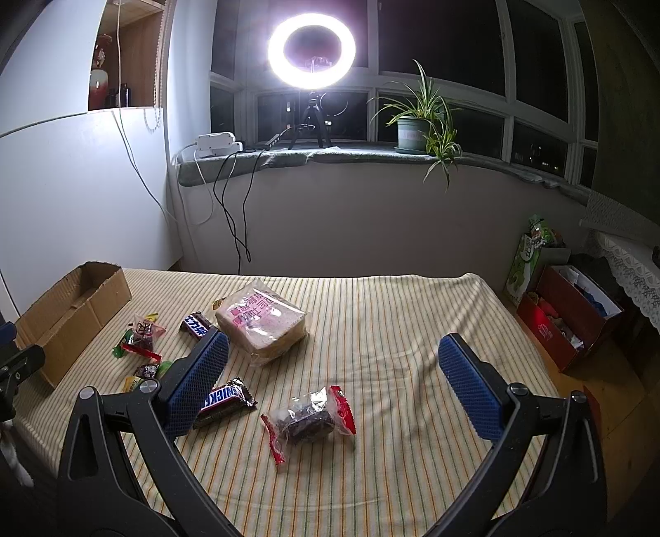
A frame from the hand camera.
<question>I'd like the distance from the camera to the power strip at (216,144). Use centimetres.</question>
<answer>The camera is separated from the power strip at (216,144) by 68.5 cm.</answer>
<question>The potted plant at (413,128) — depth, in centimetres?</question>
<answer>The depth of the potted plant at (413,128) is 62.2 cm.</answer>
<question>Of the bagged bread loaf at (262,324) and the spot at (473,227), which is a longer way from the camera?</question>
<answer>Of the bagged bread loaf at (262,324) and the spot at (473,227), the one farther from the camera is the spot at (473,227).</answer>
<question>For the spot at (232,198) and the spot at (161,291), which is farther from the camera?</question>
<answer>Between the spot at (232,198) and the spot at (161,291), the more distant from the lens is the spot at (232,198).</answer>
